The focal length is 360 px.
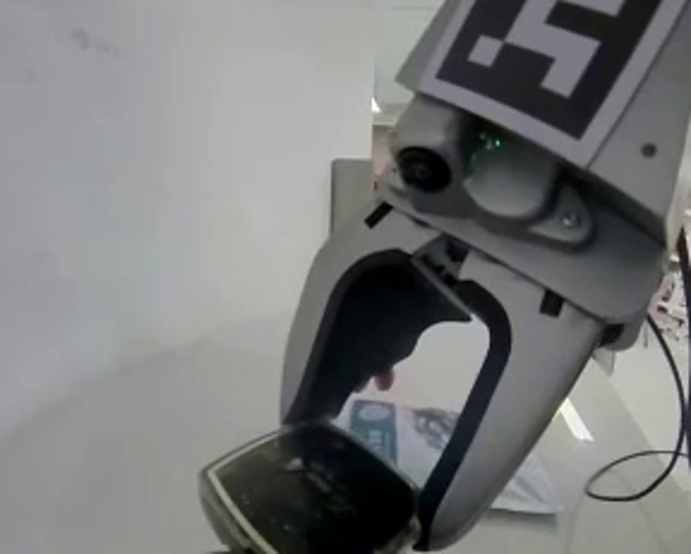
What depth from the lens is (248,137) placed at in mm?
598

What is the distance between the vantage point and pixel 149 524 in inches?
5.66

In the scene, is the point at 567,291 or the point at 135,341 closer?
the point at 567,291

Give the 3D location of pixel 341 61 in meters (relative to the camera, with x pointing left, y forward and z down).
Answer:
(-0.001, 1.178, -0.715)

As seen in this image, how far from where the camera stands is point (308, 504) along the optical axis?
9.5 cm

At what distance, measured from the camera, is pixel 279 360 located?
1.178 ft

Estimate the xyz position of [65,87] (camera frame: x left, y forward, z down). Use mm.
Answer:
(227, 257, -179)

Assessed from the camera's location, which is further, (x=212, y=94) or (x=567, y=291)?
(x=212, y=94)

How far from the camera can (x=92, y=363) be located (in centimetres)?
28.2

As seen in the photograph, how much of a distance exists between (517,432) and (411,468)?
12.3 centimetres

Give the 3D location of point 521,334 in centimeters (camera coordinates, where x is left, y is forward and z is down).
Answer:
(-6.0, 11.8, 1.7)

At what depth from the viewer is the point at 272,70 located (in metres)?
0.674

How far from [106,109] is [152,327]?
0.233 meters

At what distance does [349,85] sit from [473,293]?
1349mm

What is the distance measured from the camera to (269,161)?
26.98 inches

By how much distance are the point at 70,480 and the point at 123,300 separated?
206 millimetres

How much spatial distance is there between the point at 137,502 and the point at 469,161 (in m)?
0.233

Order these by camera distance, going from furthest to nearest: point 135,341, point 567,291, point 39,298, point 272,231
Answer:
point 272,231 → point 135,341 → point 39,298 → point 567,291

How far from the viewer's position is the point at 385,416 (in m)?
0.266

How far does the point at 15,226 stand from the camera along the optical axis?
217mm

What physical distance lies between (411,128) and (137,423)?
26.0 centimetres

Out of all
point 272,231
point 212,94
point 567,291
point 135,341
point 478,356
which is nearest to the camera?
point 567,291
